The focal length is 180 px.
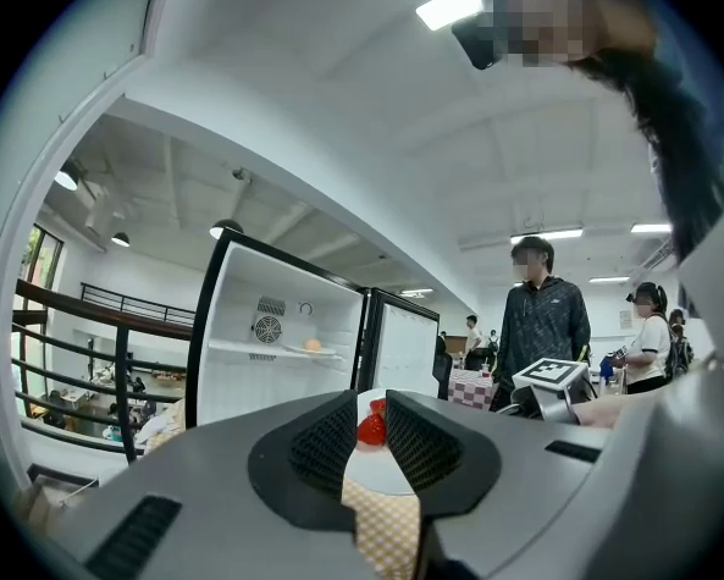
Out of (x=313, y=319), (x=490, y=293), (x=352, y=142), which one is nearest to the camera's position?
(x=313, y=319)

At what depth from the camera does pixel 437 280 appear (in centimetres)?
304.6

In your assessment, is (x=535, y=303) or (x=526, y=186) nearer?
(x=535, y=303)

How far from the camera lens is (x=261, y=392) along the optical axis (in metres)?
0.50

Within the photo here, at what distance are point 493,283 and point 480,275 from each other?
69.6cm

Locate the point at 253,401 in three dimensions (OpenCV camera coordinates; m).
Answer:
(-0.339, 0.339, 0.470)

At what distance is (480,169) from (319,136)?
2.31 meters

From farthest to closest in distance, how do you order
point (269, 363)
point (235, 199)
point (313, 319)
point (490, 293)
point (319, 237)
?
point (490, 293) → point (319, 237) → point (235, 199) → point (313, 319) → point (269, 363)

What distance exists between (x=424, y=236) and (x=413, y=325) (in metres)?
2.47

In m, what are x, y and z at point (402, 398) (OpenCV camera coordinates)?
(0.022, 0.060, 0.091)

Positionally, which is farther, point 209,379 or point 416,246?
point 416,246

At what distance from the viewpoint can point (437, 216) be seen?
10.594 feet

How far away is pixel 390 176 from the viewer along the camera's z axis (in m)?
2.22

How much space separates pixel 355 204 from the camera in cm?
173.7

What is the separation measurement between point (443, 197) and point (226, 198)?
12.624 ft

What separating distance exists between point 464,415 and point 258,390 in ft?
2.03

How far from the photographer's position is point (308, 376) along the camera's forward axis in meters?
0.62

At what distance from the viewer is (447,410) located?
71 mm

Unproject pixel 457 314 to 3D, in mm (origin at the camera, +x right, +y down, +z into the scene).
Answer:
(2791, 706, 4986)

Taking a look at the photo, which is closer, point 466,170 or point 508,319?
point 508,319

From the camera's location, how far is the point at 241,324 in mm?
483

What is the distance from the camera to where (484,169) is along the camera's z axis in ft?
7.09

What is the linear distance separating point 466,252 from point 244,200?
5.00m
